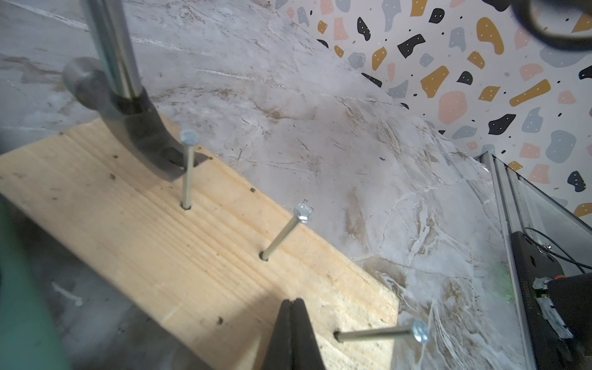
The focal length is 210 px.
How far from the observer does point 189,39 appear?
25.5 cm

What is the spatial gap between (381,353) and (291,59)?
1.168 ft

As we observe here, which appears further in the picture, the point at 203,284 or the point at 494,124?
the point at 494,124

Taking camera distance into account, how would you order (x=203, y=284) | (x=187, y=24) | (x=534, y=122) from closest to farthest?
(x=203, y=284), (x=187, y=24), (x=534, y=122)

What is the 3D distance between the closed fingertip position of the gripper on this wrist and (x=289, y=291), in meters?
0.01

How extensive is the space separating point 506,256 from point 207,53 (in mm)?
442

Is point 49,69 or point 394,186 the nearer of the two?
point 49,69

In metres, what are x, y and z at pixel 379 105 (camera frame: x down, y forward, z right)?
(-0.141, 0.360, 0.151)

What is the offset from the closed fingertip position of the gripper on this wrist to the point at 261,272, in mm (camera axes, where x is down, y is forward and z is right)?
(-13, 9, -16)

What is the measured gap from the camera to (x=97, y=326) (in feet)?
0.33

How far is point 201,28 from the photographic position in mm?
279

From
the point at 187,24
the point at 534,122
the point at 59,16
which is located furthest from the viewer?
the point at 534,122

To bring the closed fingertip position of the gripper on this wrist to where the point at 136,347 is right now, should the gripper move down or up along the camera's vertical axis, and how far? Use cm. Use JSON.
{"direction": "down", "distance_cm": 2.1}

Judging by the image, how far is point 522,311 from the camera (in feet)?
0.71

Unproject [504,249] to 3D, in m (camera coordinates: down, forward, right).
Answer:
(0.069, 0.268, 0.275)

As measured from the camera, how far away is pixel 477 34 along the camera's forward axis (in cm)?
35.1

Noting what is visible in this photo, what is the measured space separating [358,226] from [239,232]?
4.93 inches

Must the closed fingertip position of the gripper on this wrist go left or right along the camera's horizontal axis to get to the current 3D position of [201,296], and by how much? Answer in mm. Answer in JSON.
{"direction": "left", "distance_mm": 40}

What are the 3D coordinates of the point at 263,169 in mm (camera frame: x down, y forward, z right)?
(-19, 191, -26)

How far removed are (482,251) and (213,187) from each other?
310 millimetres

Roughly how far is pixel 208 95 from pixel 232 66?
69mm

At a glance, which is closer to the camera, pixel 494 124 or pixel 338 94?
pixel 338 94

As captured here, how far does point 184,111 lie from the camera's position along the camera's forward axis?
192 millimetres

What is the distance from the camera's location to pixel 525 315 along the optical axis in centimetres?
21.5

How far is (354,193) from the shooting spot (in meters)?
0.22

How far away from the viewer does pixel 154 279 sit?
88 millimetres
